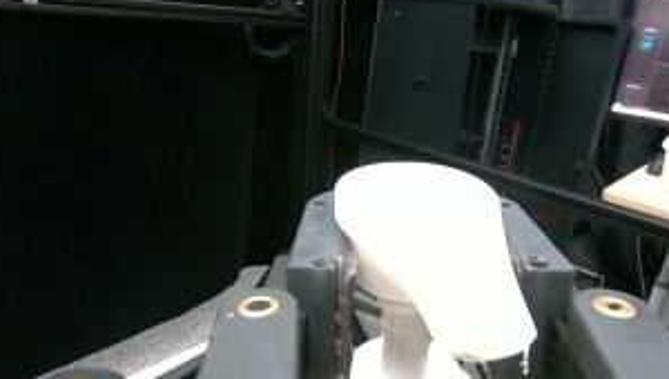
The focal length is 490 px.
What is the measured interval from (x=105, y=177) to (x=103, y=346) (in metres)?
0.511

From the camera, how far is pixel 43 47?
1056mm

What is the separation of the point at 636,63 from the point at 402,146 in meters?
0.693

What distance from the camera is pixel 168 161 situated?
1.366 m

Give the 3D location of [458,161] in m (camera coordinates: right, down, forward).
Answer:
(0.301, -0.067, 1.158)

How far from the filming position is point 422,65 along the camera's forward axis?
1513 mm

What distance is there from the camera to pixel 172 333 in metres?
1.547

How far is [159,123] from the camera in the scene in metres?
1.308

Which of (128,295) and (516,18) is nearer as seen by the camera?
(128,295)

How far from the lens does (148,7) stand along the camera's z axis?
112.0 cm

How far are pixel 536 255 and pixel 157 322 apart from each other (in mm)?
1595

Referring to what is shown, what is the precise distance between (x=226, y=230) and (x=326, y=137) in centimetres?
44.7

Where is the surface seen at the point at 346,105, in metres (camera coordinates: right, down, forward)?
(0.044, -0.269, 1.576)

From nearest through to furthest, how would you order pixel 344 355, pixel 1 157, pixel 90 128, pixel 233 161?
pixel 344 355 → pixel 1 157 → pixel 90 128 → pixel 233 161

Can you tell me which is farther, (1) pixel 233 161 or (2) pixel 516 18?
(2) pixel 516 18

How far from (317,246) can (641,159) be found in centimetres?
192.2

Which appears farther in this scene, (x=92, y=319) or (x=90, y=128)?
(x=92, y=319)

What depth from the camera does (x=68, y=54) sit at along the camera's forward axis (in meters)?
1.094

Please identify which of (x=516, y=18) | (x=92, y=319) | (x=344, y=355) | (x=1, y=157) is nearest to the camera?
(x=344, y=355)

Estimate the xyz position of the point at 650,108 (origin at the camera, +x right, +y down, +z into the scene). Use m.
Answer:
(0.875, -0.226, 1.282)

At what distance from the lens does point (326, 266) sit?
0.078 metres

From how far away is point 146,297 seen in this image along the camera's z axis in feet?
4.797

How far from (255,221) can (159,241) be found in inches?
14.24
